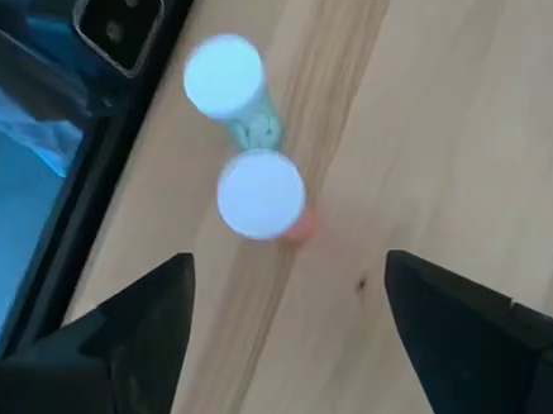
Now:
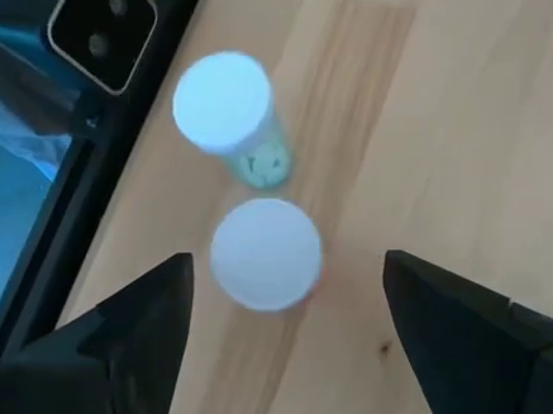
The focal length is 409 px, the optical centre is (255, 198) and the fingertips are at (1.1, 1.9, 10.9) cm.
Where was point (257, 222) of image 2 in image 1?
[255, 171]
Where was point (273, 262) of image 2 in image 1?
[268, 201]
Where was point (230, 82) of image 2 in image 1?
[231, 59]
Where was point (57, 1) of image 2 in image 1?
out of view
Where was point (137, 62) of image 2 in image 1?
[144, 50]
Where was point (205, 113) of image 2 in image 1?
[211, 85]
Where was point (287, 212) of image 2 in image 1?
[279, 162]
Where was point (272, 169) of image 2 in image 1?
[266, 136]
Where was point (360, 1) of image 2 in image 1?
out of view
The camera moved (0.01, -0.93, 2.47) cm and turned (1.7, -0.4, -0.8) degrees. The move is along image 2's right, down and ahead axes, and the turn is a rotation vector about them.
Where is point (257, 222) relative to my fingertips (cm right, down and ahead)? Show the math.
In image 1: (255, 171)
Lens distortion: small
Corrected for the turn = (255, 171) rotated by (-1.7, 0.4, 0.8) degrees = (258, 183)
Disparity in y = 183 − 222 = -39 px
Pixels from centre = 183 − 198 = -15 px
Depth = (focal length × move down − pixels from centre × move ahead) / disparity = (409 × (-0.93) − (-15) × 2.47) / (-39) = (-380.37 − (-37.05)) / (-39) = -343.32 / (-39) = 8.8 cm
Right of the camera = (x − centre x) × depth / focal length = (257 − 255) × 8.8 / 409 = 0.0 cm
Down from the camera = (y − centre y) × depth / focal length = (222 − 198) × 8.8 / 409 = 0.5 cm
Offset = (right, down, depth) − fingertips = (0.0, 0.5, 8.8) − (1.1, 1.9, 10.9) = (-1.1, -1.4, -2.1) cm
Between the fingers? no
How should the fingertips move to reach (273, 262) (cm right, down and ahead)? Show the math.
In image 1: (268, 201)
Lens distortion: small
Corrected for the turn = (268, 201) rotated by (-1.7, 0.4, 0.8) degrees = (271, 213)
Disparity in y = 213 − 262 = -49 px
Pixels from centre = 213 − 198 = 15 px
Depth = (focal length × move down − pixels from centre × move ahead) / disparity = (409 × (-0.93) − 15 × 2.47) / (-49) = (-380.37 − 37.05) / (-49) = -417.42 / (-49) = 8.5 cm
Right of the camera = (x − centre x) × depth / focal length = (273 − 255) × 8.5 / 409 = 0.4 cm
Down from the camera = (y − centre y) × depth / focal length = (262 − 198) × 8.5 / 409 = 1.3 cm
Offset = (right, down, depth) − fingertips = (0.4, 1.3, 8.5) − (1.1, 1.9, 10.9) = (-0.7, -0.6, -2.4) cm
Between the fingers? maybe
